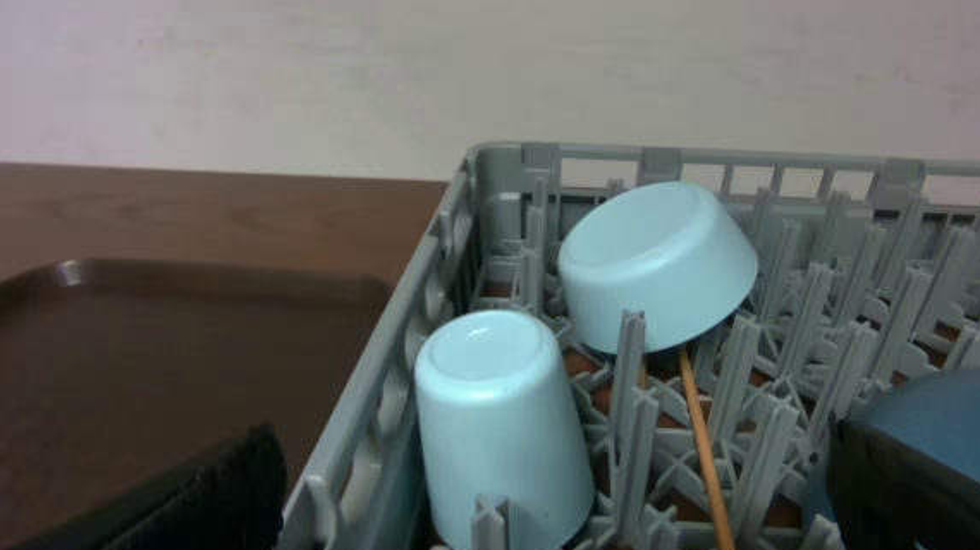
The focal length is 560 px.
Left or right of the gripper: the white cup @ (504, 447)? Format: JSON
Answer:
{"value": "left"}
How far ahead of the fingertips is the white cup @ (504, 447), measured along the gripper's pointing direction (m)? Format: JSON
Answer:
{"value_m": 0.084}
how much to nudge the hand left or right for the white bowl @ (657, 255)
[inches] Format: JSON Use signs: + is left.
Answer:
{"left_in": -2.2}
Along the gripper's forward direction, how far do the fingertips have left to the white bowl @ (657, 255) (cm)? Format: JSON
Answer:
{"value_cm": 18.6}
